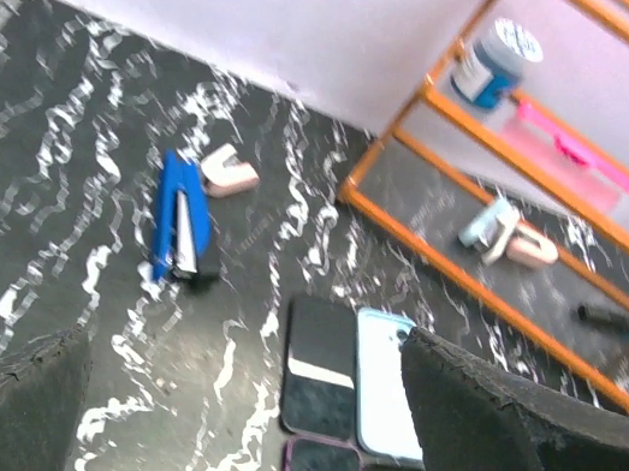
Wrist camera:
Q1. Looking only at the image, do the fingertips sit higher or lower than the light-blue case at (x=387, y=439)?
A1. higher

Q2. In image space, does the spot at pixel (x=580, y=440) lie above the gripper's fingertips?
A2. nope

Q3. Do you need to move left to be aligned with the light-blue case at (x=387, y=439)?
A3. nope

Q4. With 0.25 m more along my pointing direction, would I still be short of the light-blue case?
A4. nope

